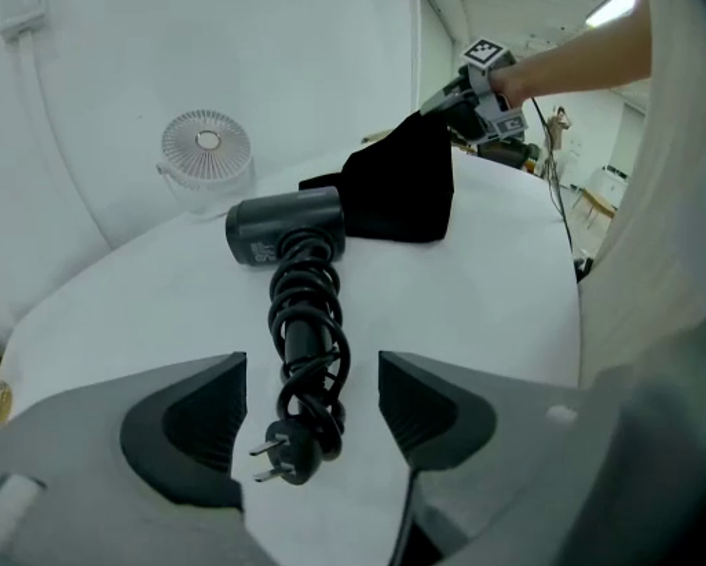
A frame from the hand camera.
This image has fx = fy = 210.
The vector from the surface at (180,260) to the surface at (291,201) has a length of 19 cm.
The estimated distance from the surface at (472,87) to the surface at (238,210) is 39 cm.
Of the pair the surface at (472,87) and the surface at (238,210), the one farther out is the surface at (472,87).
